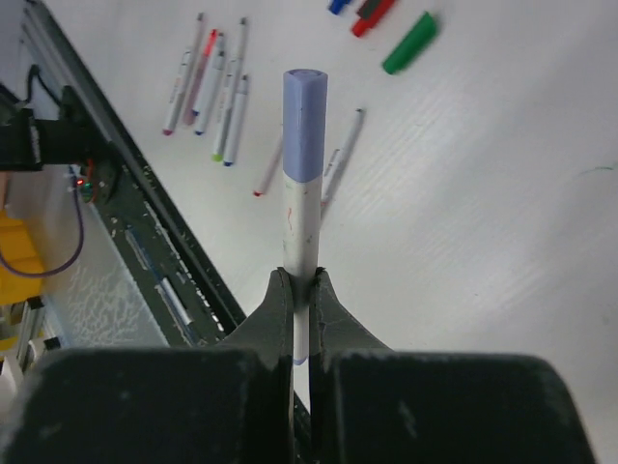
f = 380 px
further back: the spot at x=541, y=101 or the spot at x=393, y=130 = The spot at x=393, y=130.
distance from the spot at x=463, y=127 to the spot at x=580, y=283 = 114 mm.
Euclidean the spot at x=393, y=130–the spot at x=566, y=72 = 104 mm.
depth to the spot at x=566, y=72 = 202 mm.
